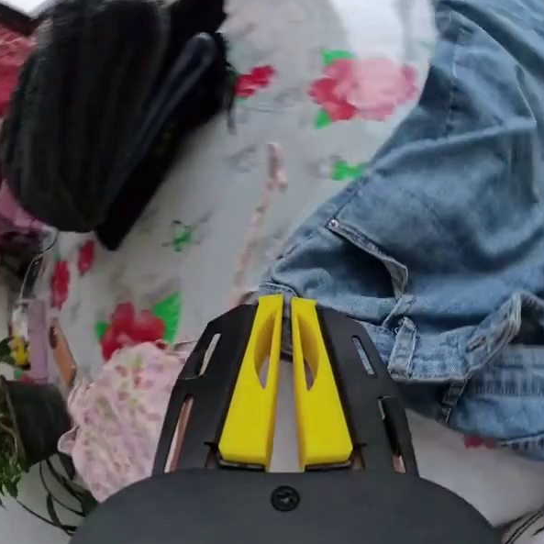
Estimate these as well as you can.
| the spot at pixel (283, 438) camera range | 28.5 cm |
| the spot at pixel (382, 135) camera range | 30.4 cm |
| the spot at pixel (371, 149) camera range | 30.7 cm |
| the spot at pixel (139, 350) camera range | 35.3 cm |
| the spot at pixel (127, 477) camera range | 29.7 cm |
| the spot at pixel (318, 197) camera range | 32.3 cm |
